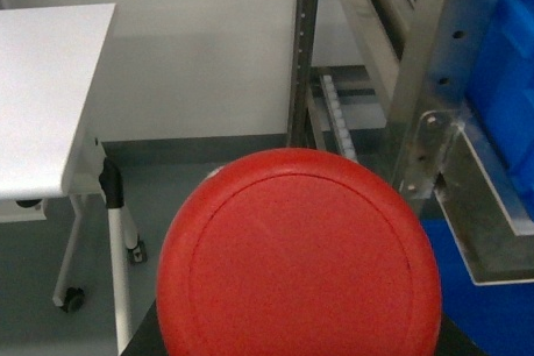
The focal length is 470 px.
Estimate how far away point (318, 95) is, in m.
1.362
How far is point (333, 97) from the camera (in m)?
1.318
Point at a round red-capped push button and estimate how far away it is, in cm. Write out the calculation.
Position in the image: (299, 289)
Endpoints: (158, 277), (438, 277)
Size in pixels = 438 - 158 = 280 px
Real size: about 3.9 cm
Depth = focal length * real size / size in pixels = 470 * 3.9 / 280 = 6.5 cm
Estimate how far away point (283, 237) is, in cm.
6.5
